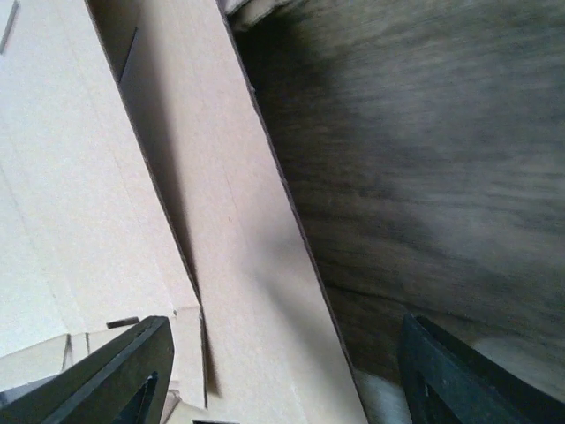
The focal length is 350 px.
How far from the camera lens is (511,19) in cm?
8.3

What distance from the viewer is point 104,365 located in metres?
0.064

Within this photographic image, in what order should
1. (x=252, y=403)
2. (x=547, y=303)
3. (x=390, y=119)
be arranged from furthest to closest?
(x=252, y=403)
(x=390, y=119)
(x=547, y=303)

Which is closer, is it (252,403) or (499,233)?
(499,233)

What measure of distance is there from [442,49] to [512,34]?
16mm

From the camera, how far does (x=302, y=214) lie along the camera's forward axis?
12.8 centimetres

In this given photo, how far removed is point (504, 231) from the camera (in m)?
0.083

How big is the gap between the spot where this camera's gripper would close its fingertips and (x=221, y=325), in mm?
54

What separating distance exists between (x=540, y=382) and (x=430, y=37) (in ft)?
0.300

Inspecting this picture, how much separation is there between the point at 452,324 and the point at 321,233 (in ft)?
0.160

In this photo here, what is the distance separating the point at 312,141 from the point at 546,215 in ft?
0.238

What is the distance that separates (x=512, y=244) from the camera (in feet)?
0.270

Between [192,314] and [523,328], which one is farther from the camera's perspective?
[192,314]

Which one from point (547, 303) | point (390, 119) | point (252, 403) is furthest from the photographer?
point (252, 403)

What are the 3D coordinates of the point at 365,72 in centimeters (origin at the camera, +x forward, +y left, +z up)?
(11.0, -2.7, 4.4)

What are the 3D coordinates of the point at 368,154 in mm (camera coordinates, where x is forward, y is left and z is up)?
(109, -28, 18)

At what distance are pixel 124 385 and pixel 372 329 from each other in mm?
72

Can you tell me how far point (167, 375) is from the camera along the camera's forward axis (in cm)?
9.1

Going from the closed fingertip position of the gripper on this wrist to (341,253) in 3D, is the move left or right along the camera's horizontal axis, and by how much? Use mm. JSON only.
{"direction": "right", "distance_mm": 19}

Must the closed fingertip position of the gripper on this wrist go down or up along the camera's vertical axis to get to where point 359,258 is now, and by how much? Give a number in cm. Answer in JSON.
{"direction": "up", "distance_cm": 2.0}

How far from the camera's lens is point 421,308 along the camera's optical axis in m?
0.097

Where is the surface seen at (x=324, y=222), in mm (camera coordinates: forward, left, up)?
(120, -15, -4)

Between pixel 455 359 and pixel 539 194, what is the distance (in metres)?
0.043

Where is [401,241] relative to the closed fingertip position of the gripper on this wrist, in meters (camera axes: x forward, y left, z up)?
(0.006, -0.034, 0.026)

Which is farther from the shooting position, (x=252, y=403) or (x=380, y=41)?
(x=252, y=403)

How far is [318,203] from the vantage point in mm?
122

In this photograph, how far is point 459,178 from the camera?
0.090m
